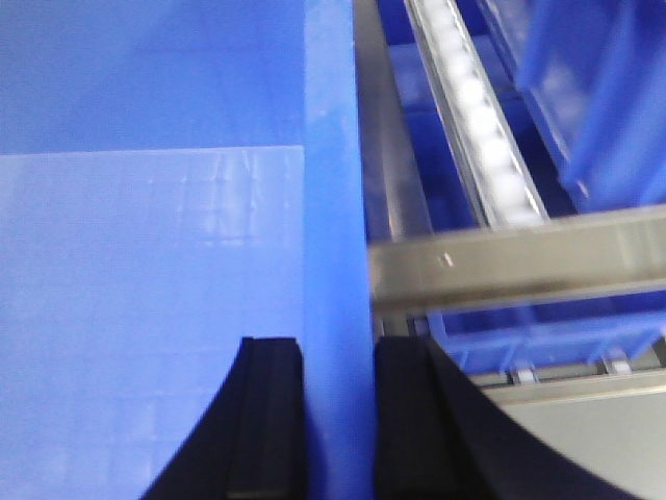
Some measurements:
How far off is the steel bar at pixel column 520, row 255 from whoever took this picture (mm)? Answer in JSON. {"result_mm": 343}
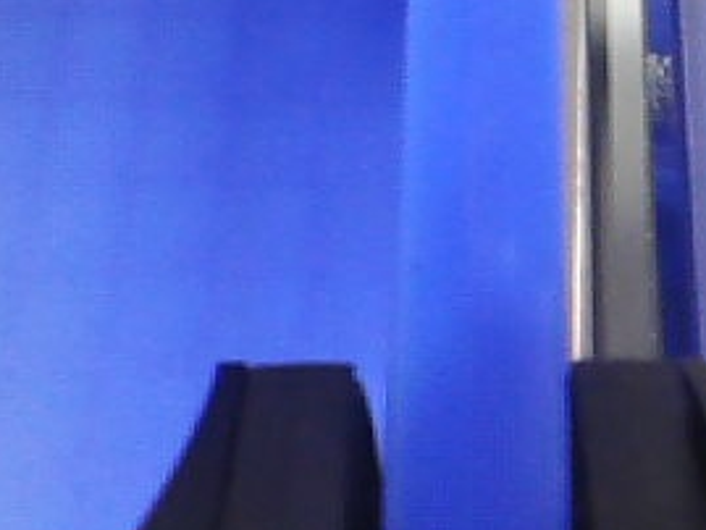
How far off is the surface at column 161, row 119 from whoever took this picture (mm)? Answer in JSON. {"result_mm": 301}
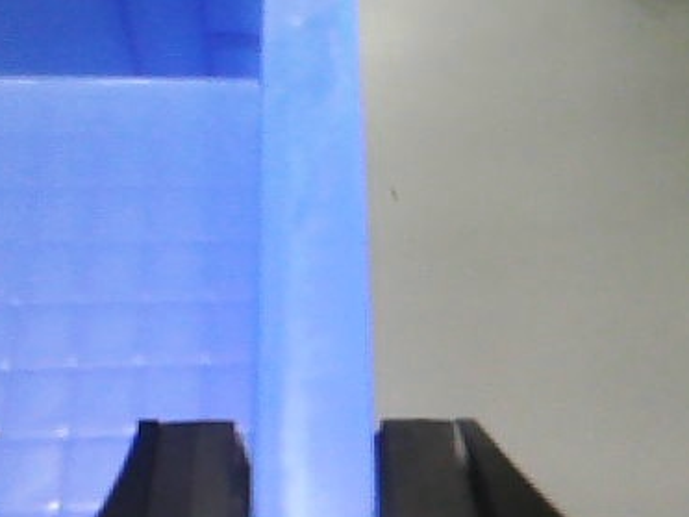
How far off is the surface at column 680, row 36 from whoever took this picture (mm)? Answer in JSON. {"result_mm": 1583}
